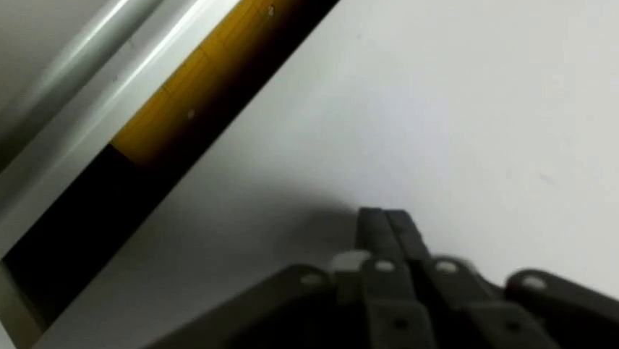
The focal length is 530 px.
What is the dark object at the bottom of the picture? A robot gripper
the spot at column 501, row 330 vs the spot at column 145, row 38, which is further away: The spot at column 145, row 38
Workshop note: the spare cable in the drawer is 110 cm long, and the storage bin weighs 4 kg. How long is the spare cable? 110 cm
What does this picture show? A dark robot gripper is over a plain pale surface, with a metal rail and a black and yellow-orange strip running diagonally at the upper left.
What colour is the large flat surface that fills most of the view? It is a pale grey-white.
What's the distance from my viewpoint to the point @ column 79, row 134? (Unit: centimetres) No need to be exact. 19 centimetres
